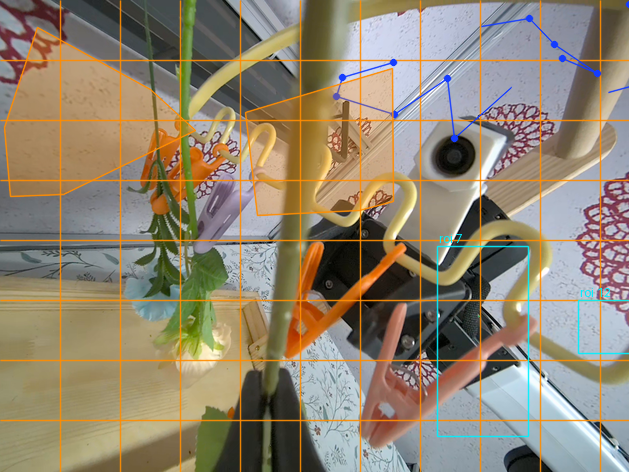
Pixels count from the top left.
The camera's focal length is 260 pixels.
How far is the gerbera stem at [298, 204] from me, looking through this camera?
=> approx. 2.0 inches
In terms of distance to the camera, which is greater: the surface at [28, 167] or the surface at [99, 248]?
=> the surface at [99, 248]
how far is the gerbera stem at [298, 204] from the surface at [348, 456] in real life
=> approx. 27.4 inches
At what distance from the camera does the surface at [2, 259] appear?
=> approx. 11.2 inches
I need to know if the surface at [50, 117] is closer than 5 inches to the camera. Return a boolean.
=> false
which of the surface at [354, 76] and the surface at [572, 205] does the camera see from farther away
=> the surface at [572, 205]
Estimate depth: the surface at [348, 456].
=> approx. 22.9 inches
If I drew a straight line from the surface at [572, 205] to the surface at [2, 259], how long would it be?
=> approx. 40.3 inches
